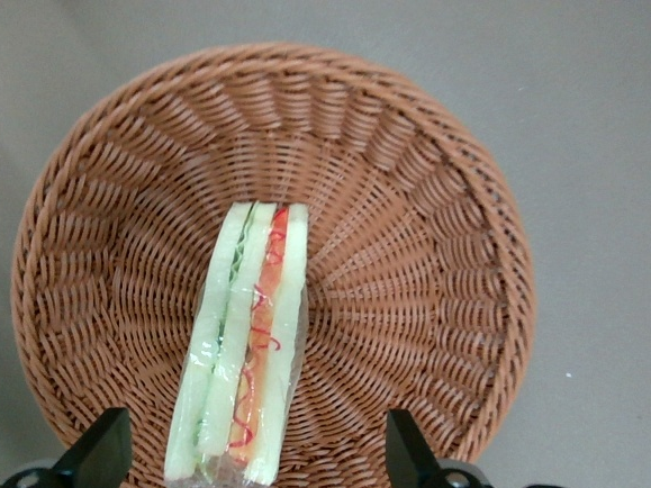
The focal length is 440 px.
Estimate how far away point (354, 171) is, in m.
0.267
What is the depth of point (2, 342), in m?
0.310
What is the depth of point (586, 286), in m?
0.289
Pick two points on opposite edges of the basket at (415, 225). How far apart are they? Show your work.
Physical span ≈ 28.9 cm
Opposite edges: (11, 291), (533, 291)
Apparent span = 533 − 11 = 522 px
